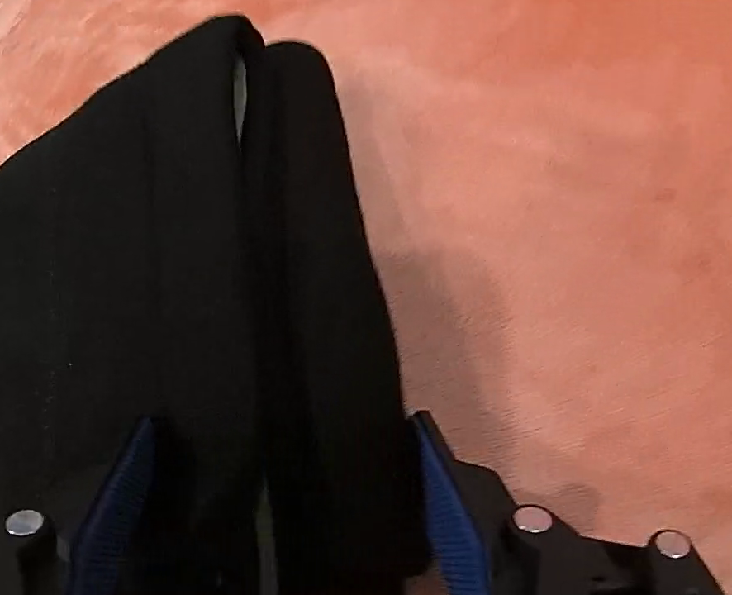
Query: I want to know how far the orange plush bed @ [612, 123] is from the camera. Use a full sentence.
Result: Seen from the camera, the orange plush bed @ [612, 123] lies at a depth of 126 millimetres.
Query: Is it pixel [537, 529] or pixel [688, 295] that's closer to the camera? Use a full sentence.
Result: In this photo, of pixel [537, 529] and pixel [688, 295], the one closer to the camera is pixel [537, 529].
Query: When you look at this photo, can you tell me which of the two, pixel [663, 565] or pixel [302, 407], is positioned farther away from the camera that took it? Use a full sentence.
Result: Out of pixel [663, 565] and pixel [302, 407], the one further from the camera is pixel [302, 407].
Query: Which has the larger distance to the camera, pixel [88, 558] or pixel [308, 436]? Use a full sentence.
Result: Between pixel [308, 436] and pixel [88, 558], the one that lies farther from the camera is pixel [308, 436].
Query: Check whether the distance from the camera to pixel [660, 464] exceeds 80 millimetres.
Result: yep
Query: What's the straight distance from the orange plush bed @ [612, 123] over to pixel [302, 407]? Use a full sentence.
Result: The Euclidean distance from the orange plush bed @ [612, 123] to pixel [302, 407] measures 113 millimetres.
